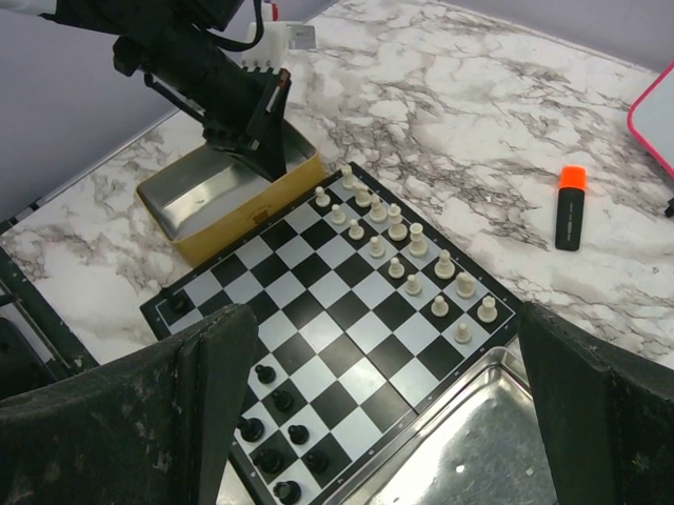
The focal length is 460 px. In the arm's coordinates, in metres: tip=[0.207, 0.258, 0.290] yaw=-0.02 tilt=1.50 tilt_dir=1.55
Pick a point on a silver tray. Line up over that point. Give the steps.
Silver tray: at (468, 458)
Going straight down, the gripper lands at: (427, 473)
Gap right in the image ≈ 0.034 m
Gap up in the image ≈ 0.011 m
Image right, in the arm's axes = (cos(yaw), sin(yaw)) = (cos(-0.02), sin(-0.02)) = (1.000, -0.020)
Image up, in the arm's axes = (-sin(yaw), cos(yaw)) = (0.020, 1.000)
Move = gap right × image right + gap up × image up = 0.034 × (1.000, -0.020) + 0.011 × (0.020, 1.000) = (0.034, 0.010) m
Goal = tip + move = (0.207, 0.258) + (0.034, 0.010) = (0.241, 0.268) m
Length of the move = √(0.034² + 0.010²) = 0.035 m
Already lined up (within 0.02 m)? 0.035 ≥ 0.02, so no
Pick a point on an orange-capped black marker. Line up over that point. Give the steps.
Orange-capped black marker: at (570, 205)
Going straight down, the gripper lands at: (427, 473)
Gap right in the image ≈ 0.163 m
Gap up in the image ≈ 0.252 m
Image right, in the arm's axes = (cos(yaw), sin(yaw)) = (cos(-0.02), sin(-0.02)) = (1.000, -0.020)
Image up, in the arm's axes = (-sin(yaw), cos(yaw)) = (0.020, 1.000)
Move = gap right × image right + gap up × image up = 0.163 × (1.000, -0.020) + 0.252 × (0.020, 1.000) = (0.168, 0.249) m
Goal = tip + move = (0.207, 0.258) + (0.168, 0.249) = (0.375, 0.507) m
Length of the move = √(0.168² + 0.249²) = 0.300 m
Already lined up (within 0.02 m)? 0.300 ≥ 0.02, so no
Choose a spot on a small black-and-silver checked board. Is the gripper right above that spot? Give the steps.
Small black-and-silver checked board: at (365, 357)
Going straight down, the gripper lands at: (427, 473)
Gap right in the image ≈ -0.051 m
Gap up in the image ≈ 0.095 m
Image right, in the arm's axes = (cos(yaw), sin(yaw)) = (cos(-0.02), sin(-0.02)) = (1.000, -0.020)
Image up, in the arm's axes = (-sin(yaw), cos(yaw)) = (0.020, 1.000)
Move = gap right × image right + gap up × image up = -0.051 × (1.000, -0.020) + 0.095 × (0.020, 1.000) = (-0.049, 0.096) m
Goal = tip + move = (0.207, 0.258) + (-0.049, 0.096) = (0.158, 0.354) m
Length of the move = √((-0.049)² + 0.096²) = 0.108 m
Lined up (within 0.02 m)? 0.108 ≥ 0.02, so no
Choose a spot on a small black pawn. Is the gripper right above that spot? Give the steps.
Small black pawn: at (265, 372)
Going straight down, the gripper lands at: (427, 473)
Gap right in the image ≈ -0.139 m
Gap up in the image ≈ 0.080 m
Image right, in the arm's axes = (cos(yaw), sin(yaw)) = (cos(-0.02), sin(-0.02)) = (1.000, -0.020)
Image up, in the arm's axes = (-sin(yaw), cos(yaw)) = (0.020, 1.000)
Move = gap right × image right + gap up × image up = -0.139 × (1.000, -0.020) + 0.080 × (0.020, 1.000) = (-0.137, 0.083) m
Goal = tip + move = (0.207, 0.258) + (-0.137, 0.083) = (0.070, 0.341) m
Length of the move = √((-0.137)² + 0.083²) = 0.160 m
Lined up (within 0.02 m)? 0.160 ≥ 0.02, so no
